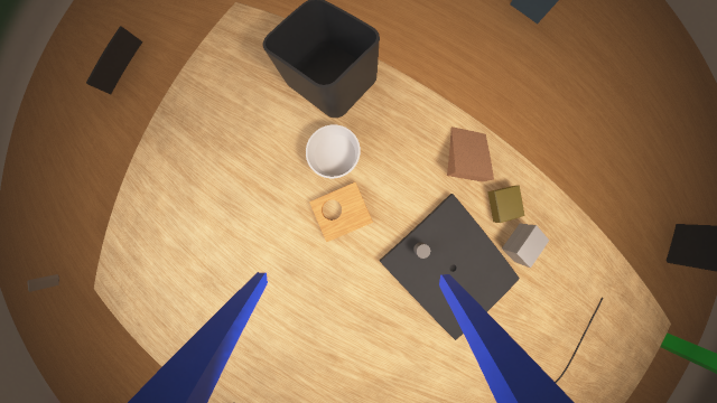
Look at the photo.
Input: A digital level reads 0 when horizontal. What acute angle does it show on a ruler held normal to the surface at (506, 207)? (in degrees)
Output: 90°.
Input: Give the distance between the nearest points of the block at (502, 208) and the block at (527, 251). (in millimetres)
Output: 14mm.
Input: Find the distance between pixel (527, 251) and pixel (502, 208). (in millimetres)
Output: 75mm.
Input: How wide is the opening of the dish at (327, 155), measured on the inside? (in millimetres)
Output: 72mm.
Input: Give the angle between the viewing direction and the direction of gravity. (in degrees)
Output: 2°.
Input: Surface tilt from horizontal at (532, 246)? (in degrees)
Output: 0°.
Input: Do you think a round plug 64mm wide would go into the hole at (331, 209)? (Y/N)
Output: N.
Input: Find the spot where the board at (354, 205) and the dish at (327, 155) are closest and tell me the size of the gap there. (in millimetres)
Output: 15mm.
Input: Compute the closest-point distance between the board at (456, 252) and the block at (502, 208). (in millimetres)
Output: 25mm.
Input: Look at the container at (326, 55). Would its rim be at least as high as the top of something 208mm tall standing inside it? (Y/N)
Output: N.
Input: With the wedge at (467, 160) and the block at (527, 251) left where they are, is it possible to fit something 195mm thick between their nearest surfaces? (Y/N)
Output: N.
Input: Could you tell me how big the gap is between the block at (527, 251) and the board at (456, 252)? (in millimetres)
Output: 8mm.
